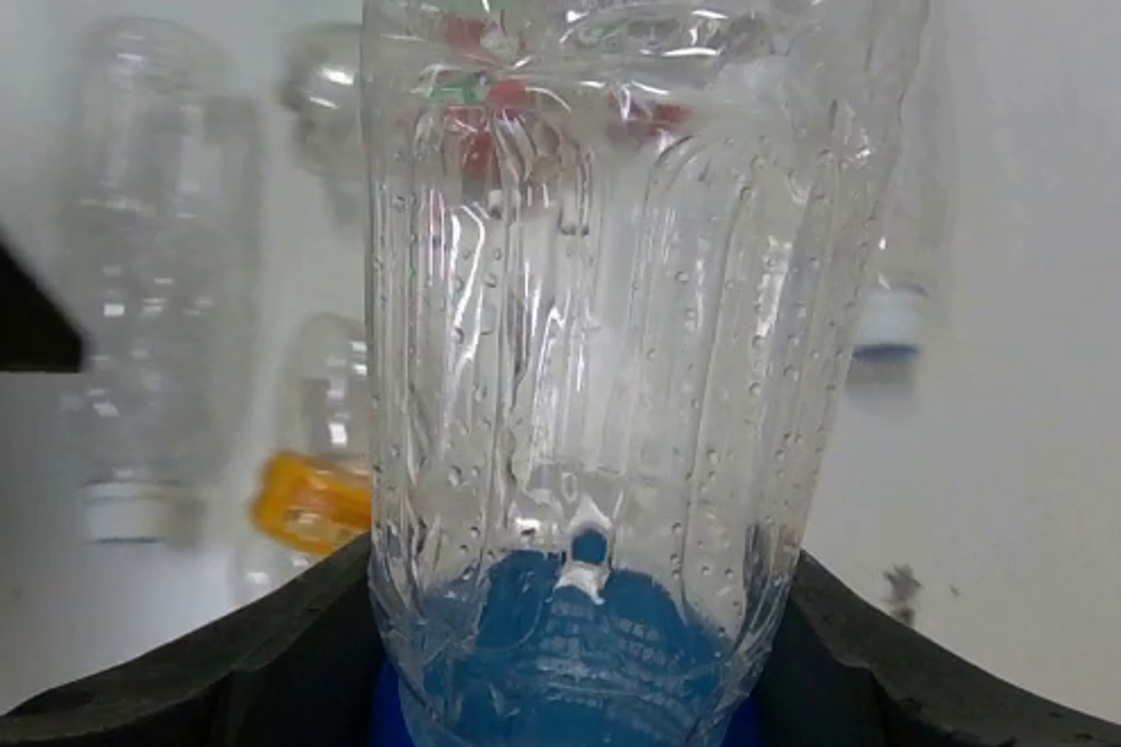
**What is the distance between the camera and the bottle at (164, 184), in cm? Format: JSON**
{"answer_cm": 39.5}

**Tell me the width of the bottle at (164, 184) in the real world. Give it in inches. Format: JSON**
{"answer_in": 3.2}

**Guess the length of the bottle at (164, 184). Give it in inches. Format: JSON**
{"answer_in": 9.3}

